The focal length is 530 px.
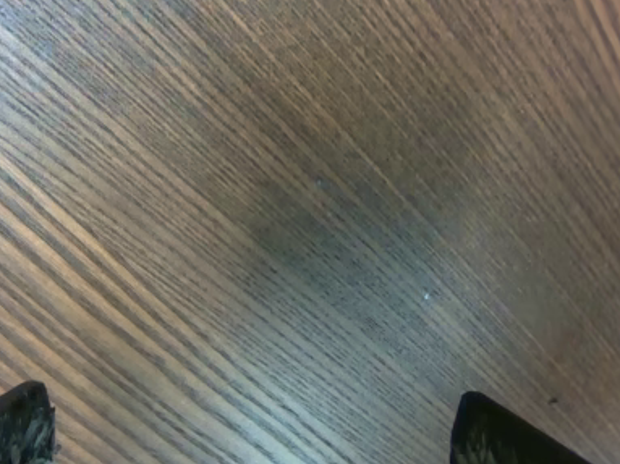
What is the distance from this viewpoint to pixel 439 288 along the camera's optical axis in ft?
0.496

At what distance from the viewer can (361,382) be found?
16.4 cm

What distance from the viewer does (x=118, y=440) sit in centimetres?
16.2

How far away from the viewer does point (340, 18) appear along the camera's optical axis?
4.51 inches

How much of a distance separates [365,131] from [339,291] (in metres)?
0.046

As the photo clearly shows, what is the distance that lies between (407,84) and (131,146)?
0.066 meters

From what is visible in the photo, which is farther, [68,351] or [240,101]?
[68,351]

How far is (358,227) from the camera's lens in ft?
0.455

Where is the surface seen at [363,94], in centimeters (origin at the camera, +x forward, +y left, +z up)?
(12.3, -1.2, 3.2)

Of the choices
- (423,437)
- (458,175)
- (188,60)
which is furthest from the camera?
(423,437)

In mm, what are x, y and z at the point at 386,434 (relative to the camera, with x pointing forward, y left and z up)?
(176, -25, -67)

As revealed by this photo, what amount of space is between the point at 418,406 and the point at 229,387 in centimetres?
6.1

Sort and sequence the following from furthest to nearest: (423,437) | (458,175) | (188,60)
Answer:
(423,437) > (458,175) > (188,60)

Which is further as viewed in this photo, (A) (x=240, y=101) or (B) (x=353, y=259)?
(B) (x=353, y=259)

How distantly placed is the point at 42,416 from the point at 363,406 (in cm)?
10.5

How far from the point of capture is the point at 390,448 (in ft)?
0.588

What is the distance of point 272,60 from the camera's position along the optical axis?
116mm

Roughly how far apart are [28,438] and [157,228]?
0.199 ft

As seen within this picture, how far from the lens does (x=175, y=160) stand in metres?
0.123

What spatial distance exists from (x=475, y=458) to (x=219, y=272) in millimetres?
76

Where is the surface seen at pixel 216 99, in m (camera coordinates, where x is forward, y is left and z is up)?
(0.118, 0.022, 0.030)

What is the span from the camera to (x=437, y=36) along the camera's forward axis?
119 mm
